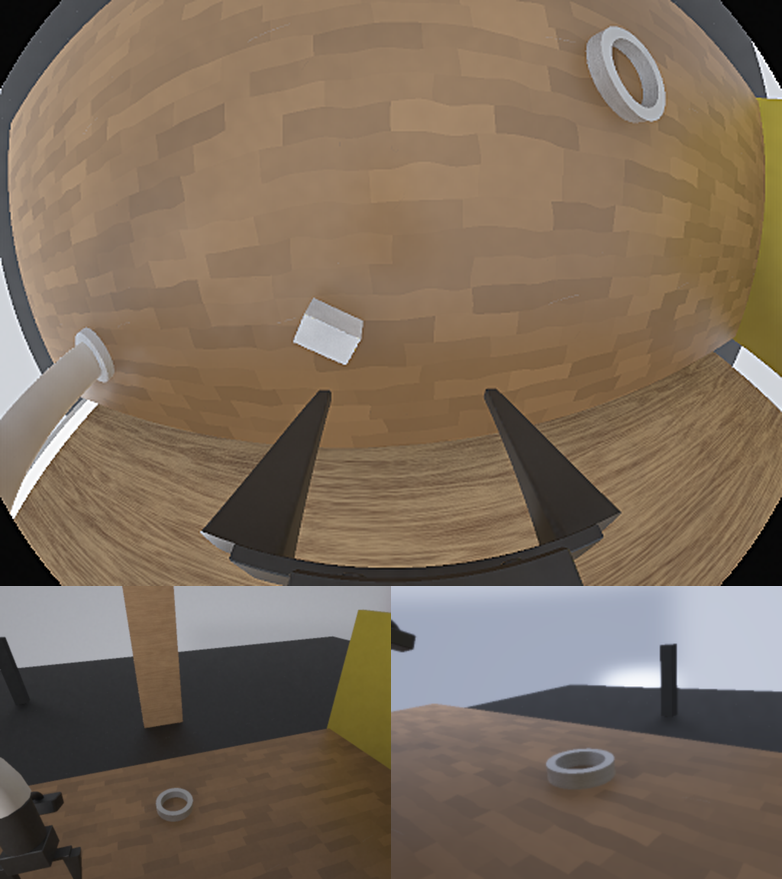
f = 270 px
From where the picture was taken, the block at [328, 332] is about 20.0 cm away.
The z-distance from the camera to pixel [400, 195] is 19.5 cm.
The picture puts pixel [117, 224] at a depth of 18.4 cm.
The distance separating pixel [229, 433] and the block at [328, 332] is roughly 25.3 cm.
Of pixel [544, 28] and pixel [600, 263], the one sitting further away is pixel [600, 263].
Between pixel [318, 273] and pixel [367, 298], the distance is 4.5 cm.
The actual distance between pixel [544, 28] and pixel [117, 224] is close to 46.6 cm.
Going straight from pixel [600, 263] to pixel [400, 195] covers 21.0 cm.
